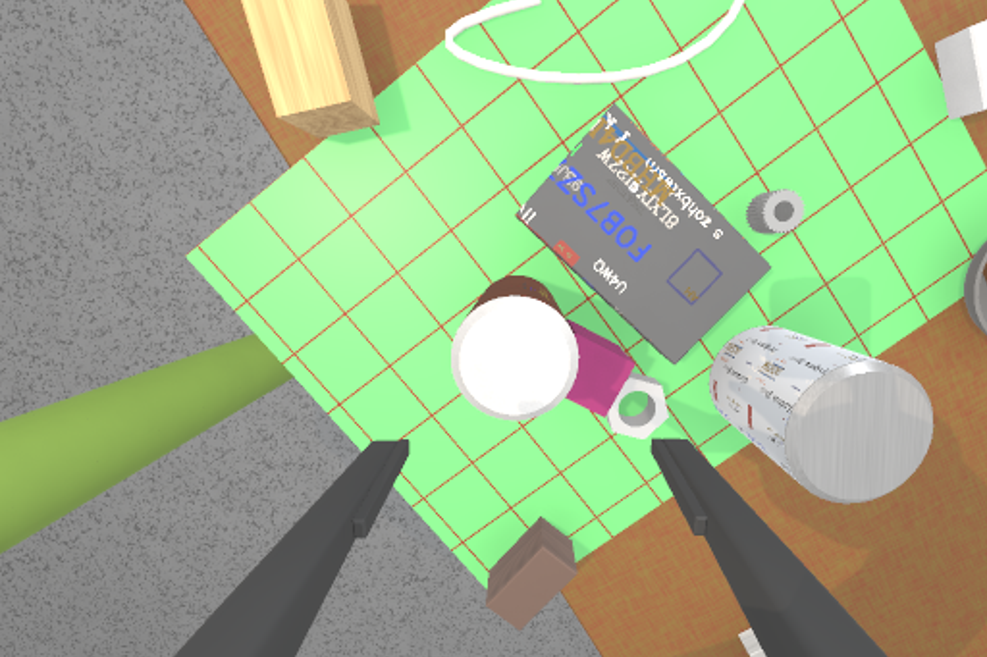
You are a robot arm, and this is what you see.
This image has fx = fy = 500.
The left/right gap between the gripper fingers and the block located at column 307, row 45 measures 0.110 m left.
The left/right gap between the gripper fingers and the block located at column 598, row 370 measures 0.039 m right.
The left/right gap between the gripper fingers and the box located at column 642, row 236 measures 0.065 m right.
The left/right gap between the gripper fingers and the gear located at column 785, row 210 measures 0.159 m right.
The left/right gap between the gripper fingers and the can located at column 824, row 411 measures 0.139 m right.
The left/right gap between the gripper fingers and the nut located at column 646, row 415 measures 0.079 m right.
